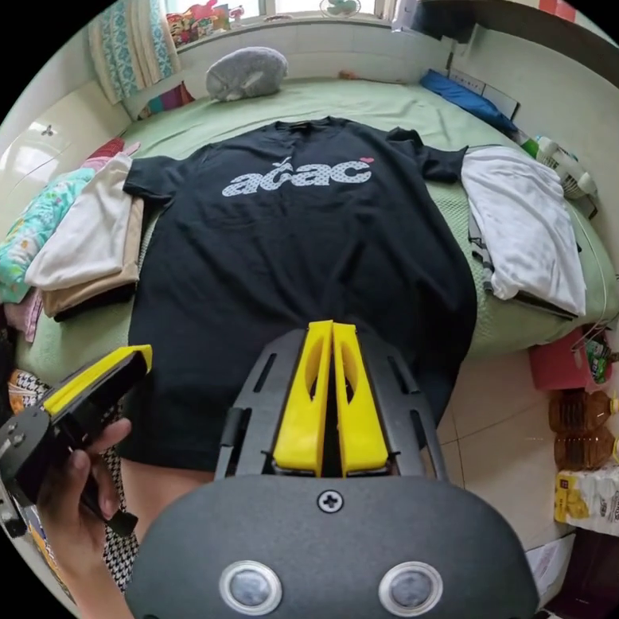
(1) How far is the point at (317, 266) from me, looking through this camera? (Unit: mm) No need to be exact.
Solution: 279
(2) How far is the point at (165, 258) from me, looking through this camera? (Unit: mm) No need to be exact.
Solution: 328
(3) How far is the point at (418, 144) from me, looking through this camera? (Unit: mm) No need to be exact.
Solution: 381
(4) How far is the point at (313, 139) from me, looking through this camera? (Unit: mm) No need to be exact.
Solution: 432
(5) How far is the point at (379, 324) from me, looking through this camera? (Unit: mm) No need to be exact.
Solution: 252
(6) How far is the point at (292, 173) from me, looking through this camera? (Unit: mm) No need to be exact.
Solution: 372
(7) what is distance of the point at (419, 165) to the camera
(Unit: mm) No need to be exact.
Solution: 329
